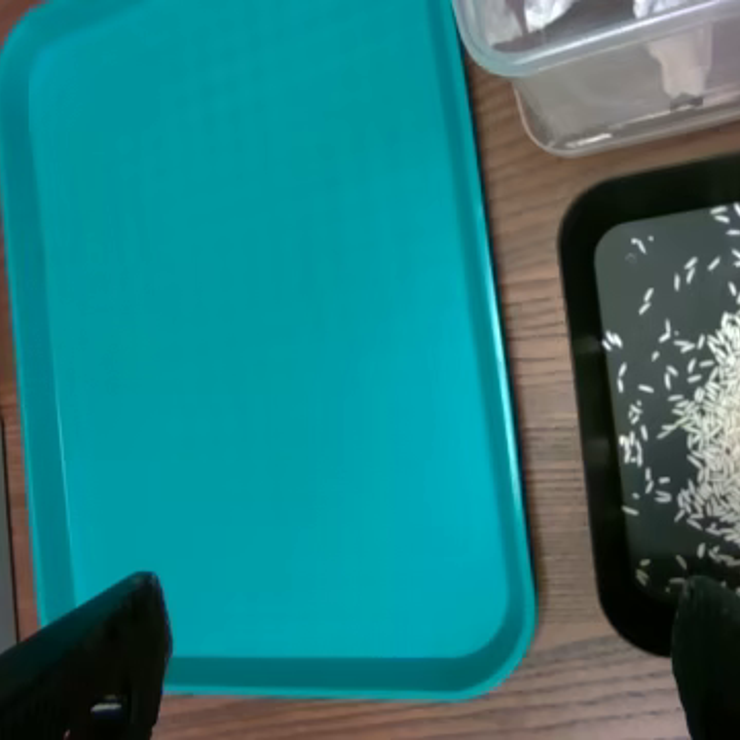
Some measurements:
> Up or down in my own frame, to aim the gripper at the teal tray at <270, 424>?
Down.
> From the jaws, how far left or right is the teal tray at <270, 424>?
8.1cm left.
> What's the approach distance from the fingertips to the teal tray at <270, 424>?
24.2cm.
